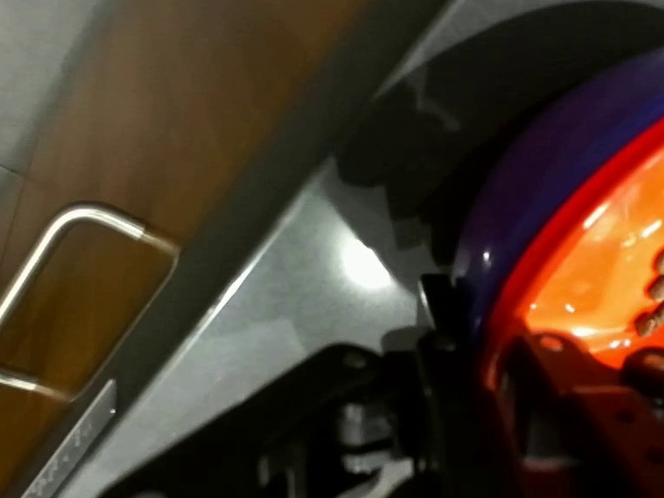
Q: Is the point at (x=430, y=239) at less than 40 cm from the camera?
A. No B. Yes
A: B
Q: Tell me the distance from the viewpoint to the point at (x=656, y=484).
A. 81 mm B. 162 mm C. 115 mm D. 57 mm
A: A
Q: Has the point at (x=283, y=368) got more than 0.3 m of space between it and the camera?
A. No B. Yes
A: A
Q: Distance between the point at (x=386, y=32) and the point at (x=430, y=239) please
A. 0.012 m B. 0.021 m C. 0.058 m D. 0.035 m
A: C
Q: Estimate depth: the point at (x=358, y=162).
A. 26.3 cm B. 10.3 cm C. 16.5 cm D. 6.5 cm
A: C
